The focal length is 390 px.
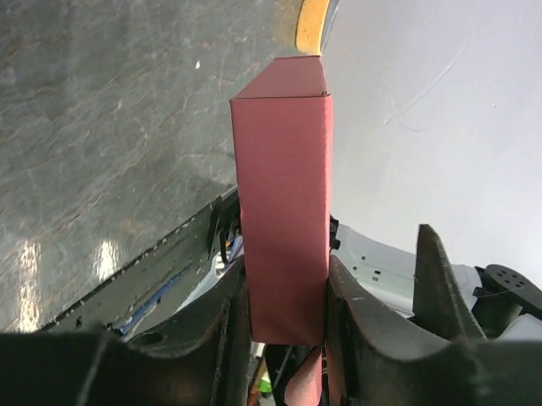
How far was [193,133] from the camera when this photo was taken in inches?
13.43

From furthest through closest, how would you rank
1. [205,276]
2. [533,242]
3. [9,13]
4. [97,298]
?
[533,242] > [205,276] > [97,298] > [9,13]

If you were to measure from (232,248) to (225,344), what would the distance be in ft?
1.578

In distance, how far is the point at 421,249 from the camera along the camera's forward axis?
0.212 metres

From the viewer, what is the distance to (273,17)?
45.6 cm

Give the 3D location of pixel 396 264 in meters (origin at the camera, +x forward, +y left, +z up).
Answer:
(0.495, -0.164, -0.080)

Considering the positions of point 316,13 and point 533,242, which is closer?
point 316,13

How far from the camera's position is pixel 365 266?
1.623 feet

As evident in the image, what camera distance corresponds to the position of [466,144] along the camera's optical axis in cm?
74.4

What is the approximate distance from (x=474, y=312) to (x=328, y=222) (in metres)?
0.446

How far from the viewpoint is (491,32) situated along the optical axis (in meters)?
0.668

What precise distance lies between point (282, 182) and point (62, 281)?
18.3 cm

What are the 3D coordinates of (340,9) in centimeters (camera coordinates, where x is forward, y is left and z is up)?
(71.1, -12.8, 35.7)

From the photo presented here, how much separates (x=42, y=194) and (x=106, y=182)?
0.163ft

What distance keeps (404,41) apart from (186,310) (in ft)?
2.448

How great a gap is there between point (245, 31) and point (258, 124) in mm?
319

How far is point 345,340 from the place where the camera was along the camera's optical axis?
70 millimetres

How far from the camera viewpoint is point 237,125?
0.324ft

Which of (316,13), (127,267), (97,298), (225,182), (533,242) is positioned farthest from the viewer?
(533,242)

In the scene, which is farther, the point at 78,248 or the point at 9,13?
the point at 78,248

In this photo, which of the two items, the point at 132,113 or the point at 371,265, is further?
the point at 371,265

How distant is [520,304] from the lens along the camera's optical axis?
438 mm

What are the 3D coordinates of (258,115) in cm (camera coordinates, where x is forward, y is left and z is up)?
(9.7, 0.3, 2.2)
